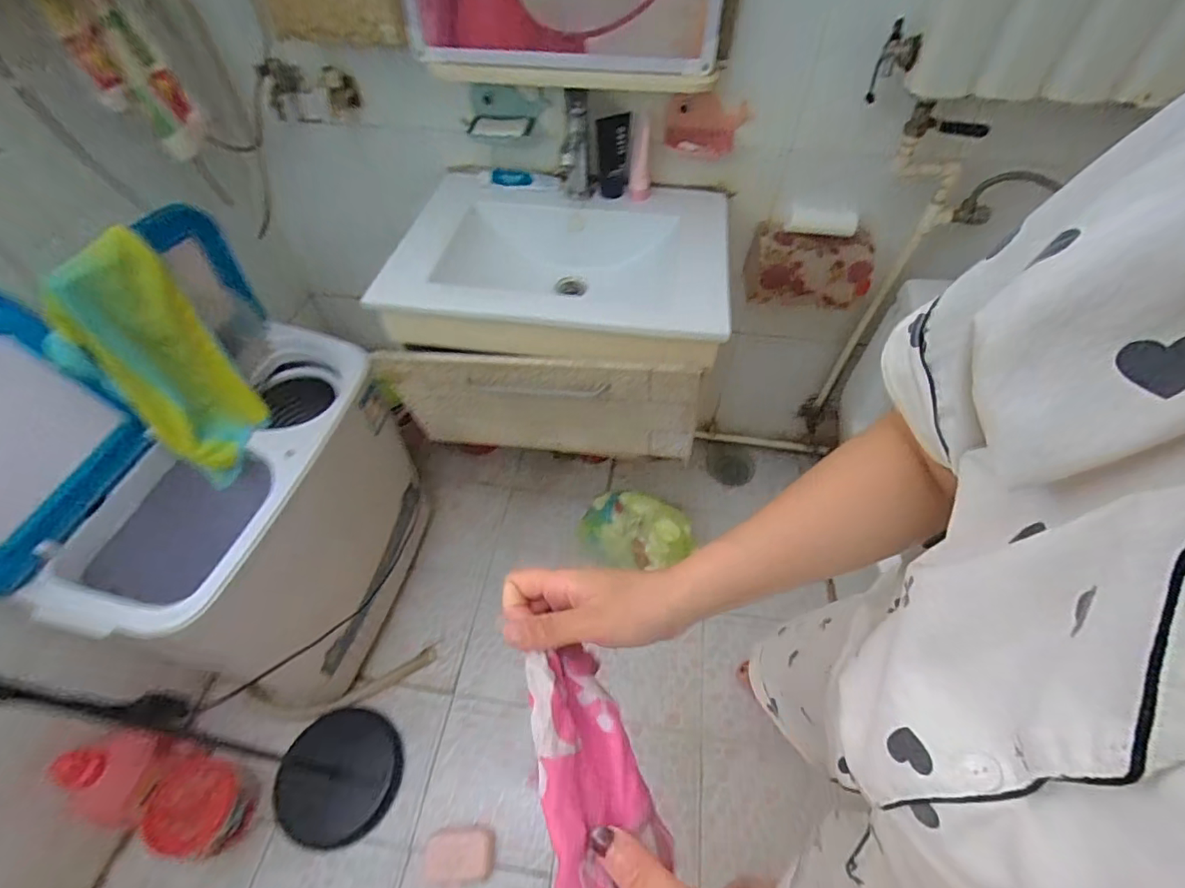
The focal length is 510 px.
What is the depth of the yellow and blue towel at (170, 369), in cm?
80.1
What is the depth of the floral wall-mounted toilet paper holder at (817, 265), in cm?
114.3
